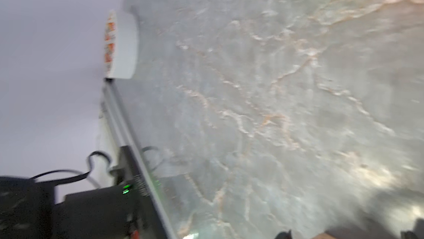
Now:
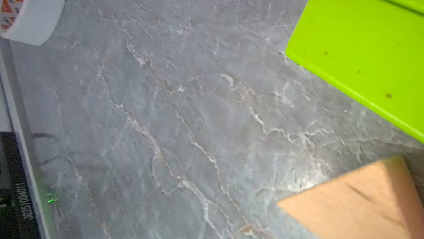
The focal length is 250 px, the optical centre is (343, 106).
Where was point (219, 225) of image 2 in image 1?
[249, 128]
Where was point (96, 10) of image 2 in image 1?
[155, 32]
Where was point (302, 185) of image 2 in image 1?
[292, 66]
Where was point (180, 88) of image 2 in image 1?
[210, 49]
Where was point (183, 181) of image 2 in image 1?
[223, 112]
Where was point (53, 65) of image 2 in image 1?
[140, 86]
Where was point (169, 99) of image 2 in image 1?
[205, 62]
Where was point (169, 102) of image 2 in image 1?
[205, 64]
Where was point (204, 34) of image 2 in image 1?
[216, 1]
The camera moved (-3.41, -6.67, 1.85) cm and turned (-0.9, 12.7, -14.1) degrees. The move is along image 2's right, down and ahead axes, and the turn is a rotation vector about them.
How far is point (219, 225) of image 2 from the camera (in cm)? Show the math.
In image 1: (249, 128)
Lens distortion: small, but non-square pixels can throw off triangulation
Estimated depth: about 13.1 cm
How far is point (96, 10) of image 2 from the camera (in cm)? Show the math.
In image 1: (155, 32)
Lens distortion: small, but non-square pixels can throw off triangulation
Estimated depth: about 22.5 cm
